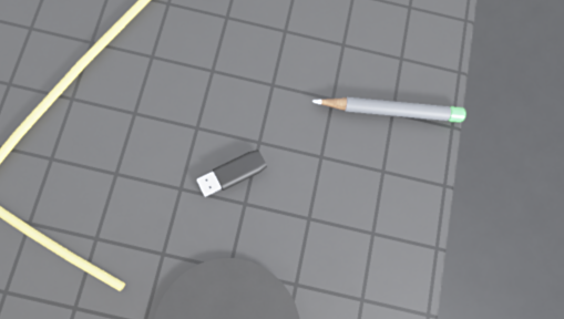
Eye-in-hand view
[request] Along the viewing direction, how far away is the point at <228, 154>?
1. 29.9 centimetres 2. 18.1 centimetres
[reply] 1
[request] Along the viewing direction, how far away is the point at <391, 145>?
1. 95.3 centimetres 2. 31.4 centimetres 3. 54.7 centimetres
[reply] 2
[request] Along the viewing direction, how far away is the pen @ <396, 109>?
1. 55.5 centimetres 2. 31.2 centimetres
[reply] 2
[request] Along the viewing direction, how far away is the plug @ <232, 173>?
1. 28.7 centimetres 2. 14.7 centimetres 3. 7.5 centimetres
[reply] 1
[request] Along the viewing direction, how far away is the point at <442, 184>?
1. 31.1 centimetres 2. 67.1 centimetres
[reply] 1
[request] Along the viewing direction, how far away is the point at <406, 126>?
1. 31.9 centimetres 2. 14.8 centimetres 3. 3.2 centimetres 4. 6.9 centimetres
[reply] 1
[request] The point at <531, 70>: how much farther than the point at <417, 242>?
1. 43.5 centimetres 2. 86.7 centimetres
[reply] 2
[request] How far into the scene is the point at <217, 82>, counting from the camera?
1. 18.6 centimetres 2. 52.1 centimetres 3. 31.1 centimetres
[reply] 3
